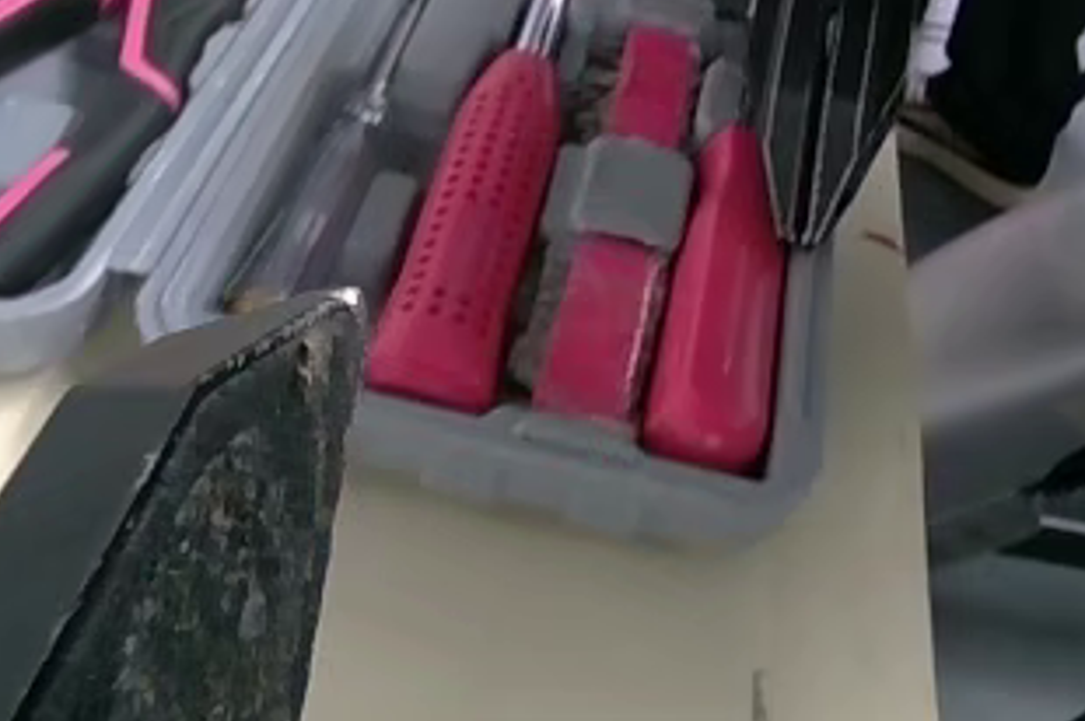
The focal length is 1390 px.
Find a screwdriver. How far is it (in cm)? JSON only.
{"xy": [439, 348], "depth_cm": 22.7}
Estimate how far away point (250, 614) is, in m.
0.08
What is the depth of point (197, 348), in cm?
8.2
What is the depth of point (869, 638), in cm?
23.6
